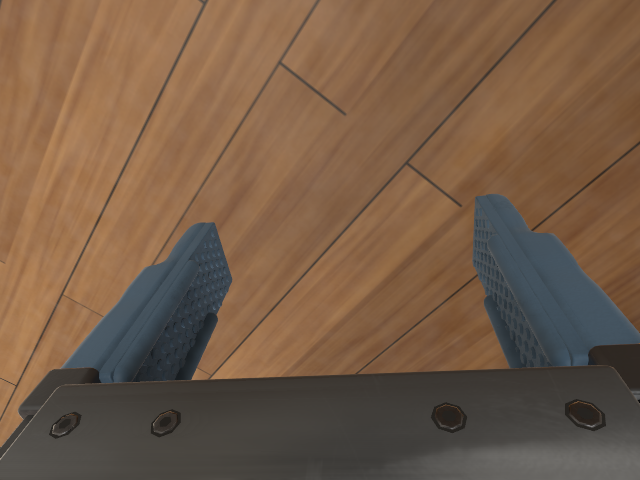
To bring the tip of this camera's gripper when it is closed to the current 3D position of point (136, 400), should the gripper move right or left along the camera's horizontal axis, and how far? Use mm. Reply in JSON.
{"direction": "left", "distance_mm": 40}

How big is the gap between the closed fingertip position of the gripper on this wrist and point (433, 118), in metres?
0.601

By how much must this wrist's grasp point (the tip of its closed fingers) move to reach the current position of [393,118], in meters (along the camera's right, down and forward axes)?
(0.118, -0.210, 0.539)

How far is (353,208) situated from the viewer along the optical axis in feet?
2.578

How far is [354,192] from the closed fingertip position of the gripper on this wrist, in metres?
0.625

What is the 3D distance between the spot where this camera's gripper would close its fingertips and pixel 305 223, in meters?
0.662

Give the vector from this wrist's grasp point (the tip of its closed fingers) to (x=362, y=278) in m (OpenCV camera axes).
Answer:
(0.083, 0.083, 0.715)

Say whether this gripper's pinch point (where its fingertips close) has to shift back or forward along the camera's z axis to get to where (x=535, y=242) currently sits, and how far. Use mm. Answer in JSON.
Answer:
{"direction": "back", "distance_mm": 46}

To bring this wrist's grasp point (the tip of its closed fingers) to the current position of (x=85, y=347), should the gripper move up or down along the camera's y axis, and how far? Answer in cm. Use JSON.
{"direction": "down", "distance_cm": 2.6}

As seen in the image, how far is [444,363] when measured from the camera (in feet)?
3.189

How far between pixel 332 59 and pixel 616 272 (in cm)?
69.2

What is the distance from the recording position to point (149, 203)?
0.823 metres

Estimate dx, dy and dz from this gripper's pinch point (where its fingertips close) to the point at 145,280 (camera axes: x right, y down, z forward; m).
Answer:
(-0.061, 0.012, -0.032)

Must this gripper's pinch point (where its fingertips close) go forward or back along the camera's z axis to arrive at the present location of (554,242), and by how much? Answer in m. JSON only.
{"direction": "back", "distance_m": 0.047}

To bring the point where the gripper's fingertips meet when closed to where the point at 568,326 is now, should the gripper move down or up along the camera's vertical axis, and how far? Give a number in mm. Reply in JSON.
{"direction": "down", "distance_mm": 17}

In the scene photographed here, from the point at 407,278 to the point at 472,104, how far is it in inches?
14.45

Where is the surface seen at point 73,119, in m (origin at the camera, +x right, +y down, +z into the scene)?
(-0.459, -0.224, 0.748)

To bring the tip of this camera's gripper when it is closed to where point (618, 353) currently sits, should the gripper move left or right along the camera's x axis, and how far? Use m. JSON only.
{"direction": "right", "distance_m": 0.044}

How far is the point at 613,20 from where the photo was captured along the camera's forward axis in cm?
59.2

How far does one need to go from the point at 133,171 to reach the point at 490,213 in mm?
796
